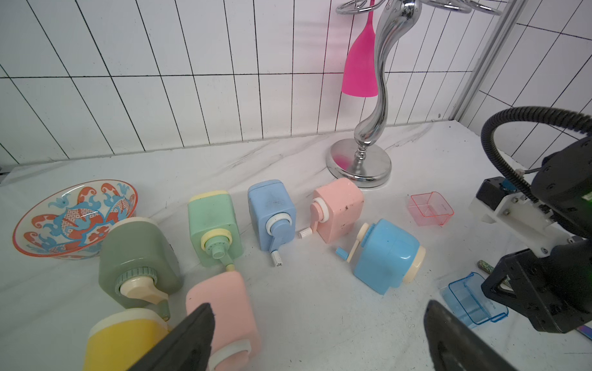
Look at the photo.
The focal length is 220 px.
- Find which of the surface at 317,150 and the surface at 358,251 lies farther from the camera.
- The surface at 317,150.
- Tell me the distance between the camera and the surface at 301,336. In inches, please. Roughly is fine.
- 10 in.
- For the log: distance between the surface at 458,267 and the surface at 358,251 (inches)? Roughly is fine.
- 6 in.
- Quick one: the surface at 538,153 nearer the lens than the surface at 458,267? Yes or no?
- No.
- How far from the surface at 317,150 is the surface at 301,336 (inches)? Roughly is fine.
- 14 in.
- Please give distance of the surface at 538,153 from the surface at 425,276. In inches, please. Roughly is fine.
- 22 in.
- Range to the surface at 425,276 (inches)? Roughly is fine.
- 12 in.
- Please report the distance between the lens and the surface at 375,55. In inches, please. Roughly is fine.
- 14 in.
